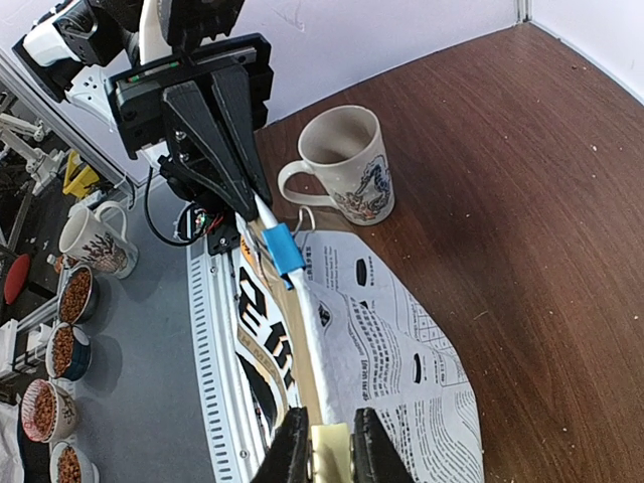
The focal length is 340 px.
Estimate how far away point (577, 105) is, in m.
0.427
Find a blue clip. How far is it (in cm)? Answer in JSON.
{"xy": [282, 250], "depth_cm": 14.4}
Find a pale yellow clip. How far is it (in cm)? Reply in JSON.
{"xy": [330, 448], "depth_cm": 8.4}
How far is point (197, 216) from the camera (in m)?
0.585
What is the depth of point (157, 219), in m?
0.625
